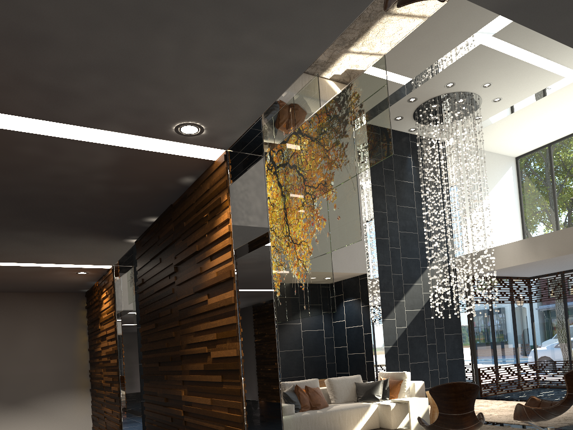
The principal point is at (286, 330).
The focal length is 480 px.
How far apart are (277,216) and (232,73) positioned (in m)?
2.82

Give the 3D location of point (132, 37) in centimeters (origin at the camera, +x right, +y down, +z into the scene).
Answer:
(-71, -135, 222)

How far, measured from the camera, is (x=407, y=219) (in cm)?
1037

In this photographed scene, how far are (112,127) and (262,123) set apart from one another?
944 mm

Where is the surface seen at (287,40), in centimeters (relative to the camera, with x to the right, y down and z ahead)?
(1, -139, 231)

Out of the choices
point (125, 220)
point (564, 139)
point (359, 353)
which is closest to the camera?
point (125, 220)

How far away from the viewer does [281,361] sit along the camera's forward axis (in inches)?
395

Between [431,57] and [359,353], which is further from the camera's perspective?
[359,353]

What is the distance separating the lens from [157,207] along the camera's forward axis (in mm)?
4660

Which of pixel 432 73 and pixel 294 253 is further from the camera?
pixel 432 73

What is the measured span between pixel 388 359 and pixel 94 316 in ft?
18.8

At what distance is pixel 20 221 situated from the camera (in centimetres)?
480

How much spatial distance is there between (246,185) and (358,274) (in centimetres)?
640

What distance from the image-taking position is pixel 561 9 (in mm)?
2232

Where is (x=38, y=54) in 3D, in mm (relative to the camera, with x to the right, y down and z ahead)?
(-1175, -1310, 2284)

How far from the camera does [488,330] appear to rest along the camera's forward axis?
11413mm

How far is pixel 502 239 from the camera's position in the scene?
11935 mm

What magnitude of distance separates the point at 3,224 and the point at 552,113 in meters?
10.6

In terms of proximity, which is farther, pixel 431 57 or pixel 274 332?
pixel 431 57

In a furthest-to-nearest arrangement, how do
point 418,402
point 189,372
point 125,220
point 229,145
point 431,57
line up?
1. point 431,57
2. point 418,402
3. point 125,220
4. point 189,372
5. point 229,145

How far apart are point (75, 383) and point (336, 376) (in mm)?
5377

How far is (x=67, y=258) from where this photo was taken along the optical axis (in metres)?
6.54

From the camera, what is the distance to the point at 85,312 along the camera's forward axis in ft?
31.5
